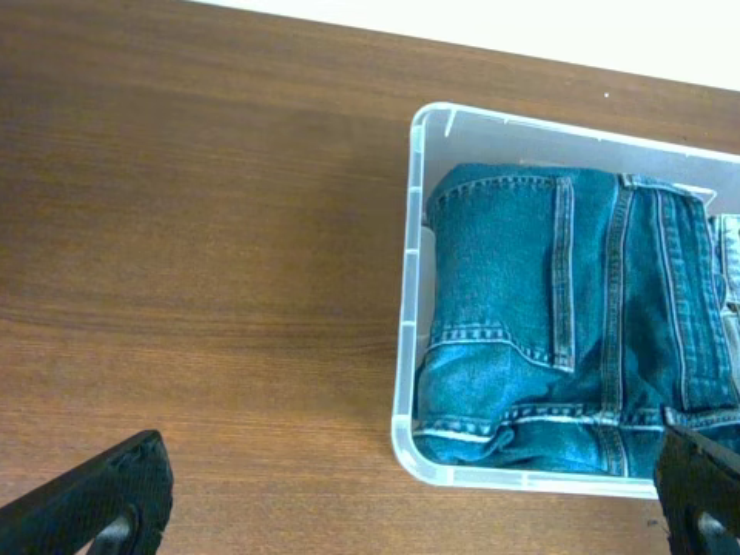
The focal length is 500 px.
The spot at pixel x=284, y=30 has a depth from the camera of 0.603 meters.
The spot at pixel x=97, y=228 appears at a camera distance of 0.463 meters.
The camera sees the spot at pixel x=398, y=193 at a depth of 0.512 meters.
From where the picture was taken, the spot at pixel x=586, y=39 is about 0.610 meters away.
From the viewpoint of this photo, the spot at pixel x=622, y=309 is 0.327 meters away.
The range from the camera to the spot at pixel x=558, y=298 is 0.324 meters.
The camera sees the spot at pixel x=162, y=333 at a depth of 0.425 meters.
